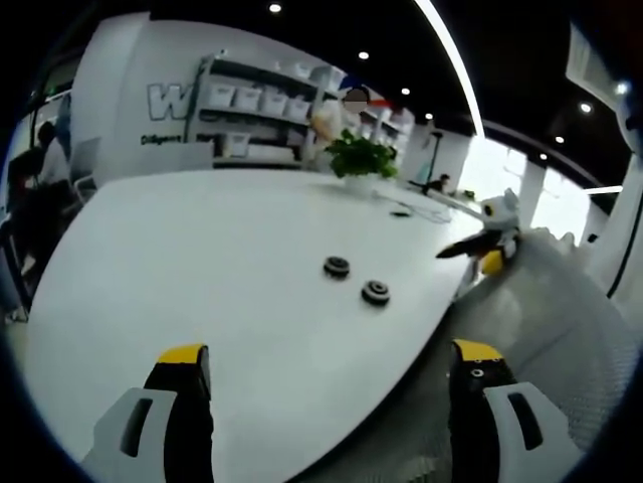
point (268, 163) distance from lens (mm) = 2660
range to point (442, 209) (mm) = 1393
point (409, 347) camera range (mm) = 226
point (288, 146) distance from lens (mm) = 2888
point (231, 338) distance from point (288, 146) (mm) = 3158
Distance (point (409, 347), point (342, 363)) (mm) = 92
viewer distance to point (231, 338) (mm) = 189
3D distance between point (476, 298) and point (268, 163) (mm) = 2841
